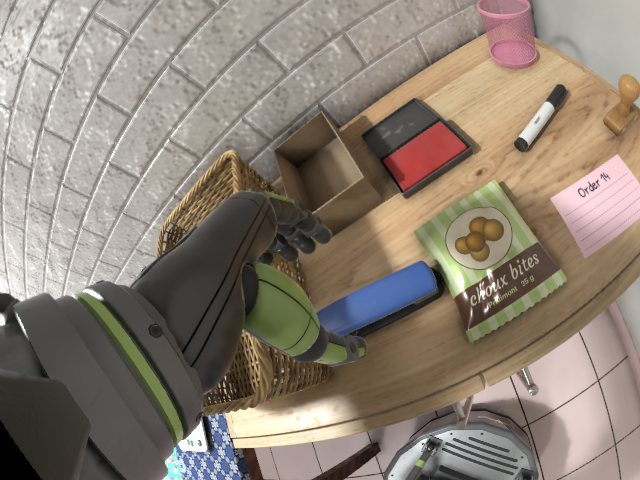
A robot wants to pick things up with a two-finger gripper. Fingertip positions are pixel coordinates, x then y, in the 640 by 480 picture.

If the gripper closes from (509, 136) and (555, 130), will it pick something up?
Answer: Yes

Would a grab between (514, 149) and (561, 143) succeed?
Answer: No

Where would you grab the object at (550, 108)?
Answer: [[531, 112], [555, 125]]

